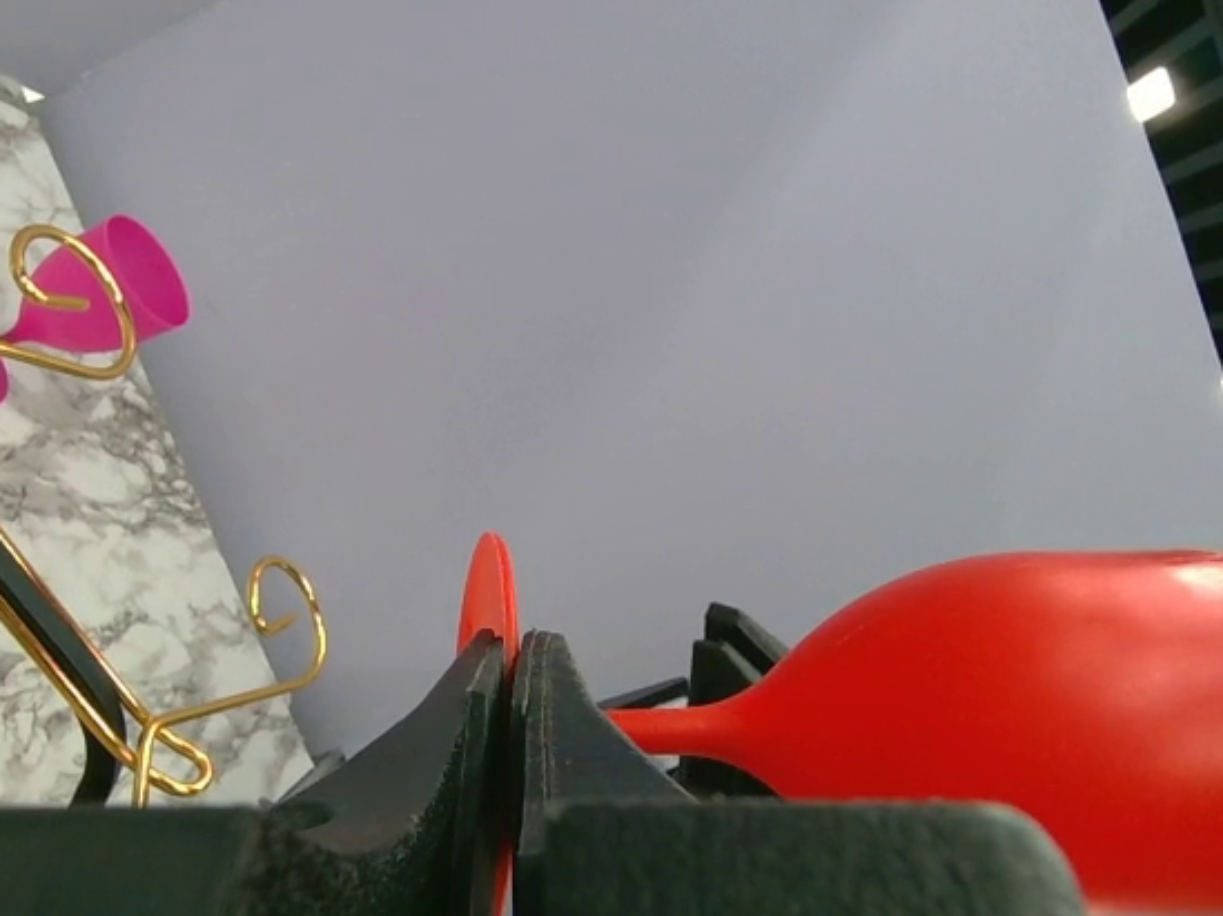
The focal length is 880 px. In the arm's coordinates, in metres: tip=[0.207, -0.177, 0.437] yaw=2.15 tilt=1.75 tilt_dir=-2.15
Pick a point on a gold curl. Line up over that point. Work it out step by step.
Gold curl: at (157, 727)
Where the gripper would land: left of the picture
Gap right in the picture ≈ 0.032 m
Gap up in the picture ≈ 0.097 m
Picture right, in the arm's axes = (cos(yaw), sin(yaw)) = (cos(2.15), sin(2.15)) = (-0.547, 0.837)
Picture up, in the arm's axes = (-sin(yaw), cos(yaw)) = (-0.837, -0.547)
Move = gap right × picture right + gap up × picture up = 0.032 × (-0.547, 0.837) + 0.097 × (-0.837, -0.547) = (-0.099, -0.026) m
Goal = tip + move = (0.207, -0.177) + (-0.099, -0.026) = (0.108, -0.203) m
Distance to move = √((-0.099)² + (-0.026)²) = 0.102 m
Lined up already (within 0.02 m)? 0.102 ≥ 0.02, so no
